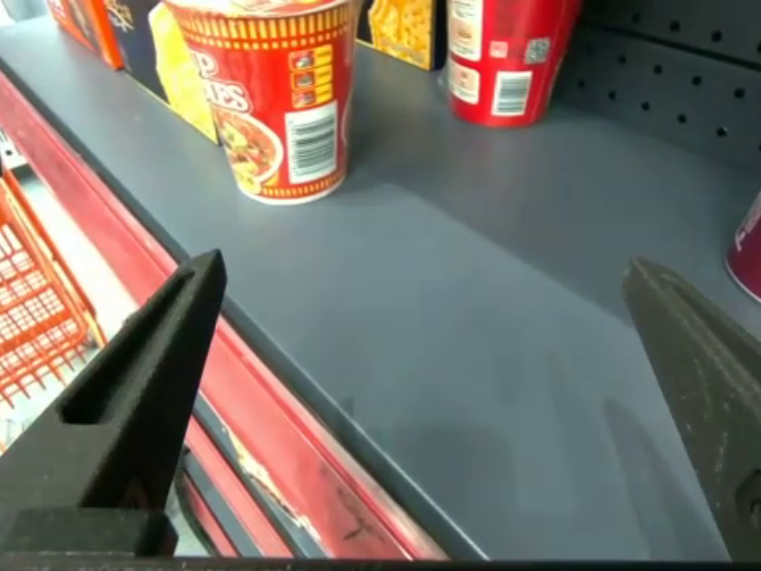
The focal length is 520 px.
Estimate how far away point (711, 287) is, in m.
0.219
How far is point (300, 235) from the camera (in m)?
0.249
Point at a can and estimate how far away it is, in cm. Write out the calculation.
Position in the image: (511, 34)
Edge pixels: (447, 63), (560, 63)
Size in pixels = 560 - 447 = 113 px
Real size ≈ 6.7 cm
Depth = focal length * real size / size in pixels = 520 * 6.7 / 113 = 30.8 cm
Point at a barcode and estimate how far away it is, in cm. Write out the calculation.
Position in the image: (511, 80)
Edge pixels: (512, 72), (512, 114)
Size in pixels = 114 - 72 = 42 px
Real size ≈ 2.4 cm
Depth = focal length * real size / size in pixels = 520 * 2.4 / 42 = 29.7 cm
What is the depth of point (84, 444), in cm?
7.1
